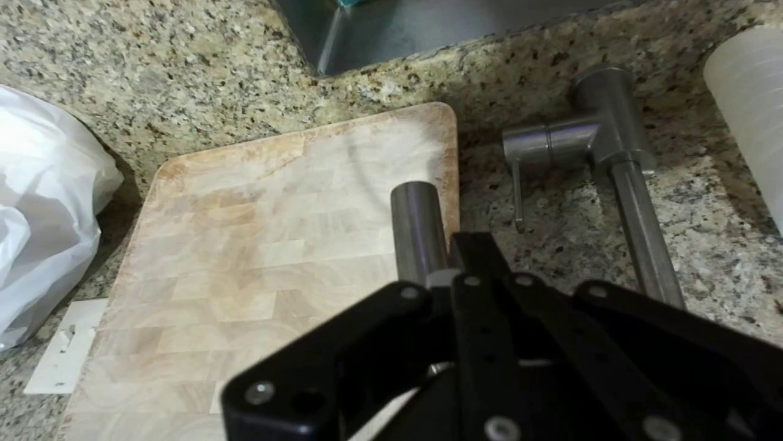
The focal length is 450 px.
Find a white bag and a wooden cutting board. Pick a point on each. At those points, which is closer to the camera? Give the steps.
White bag: pixel (61, 178), depth ≈ 49.5 cm
Wooden cutting board: pixel (262, 245), depth ≈ 43.5 cm
Comparison: 43.5 < 49.5
Closer to the camera: wooden cutting board
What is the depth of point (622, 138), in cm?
36.1
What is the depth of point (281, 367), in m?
0.093
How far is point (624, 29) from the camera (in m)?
0.378
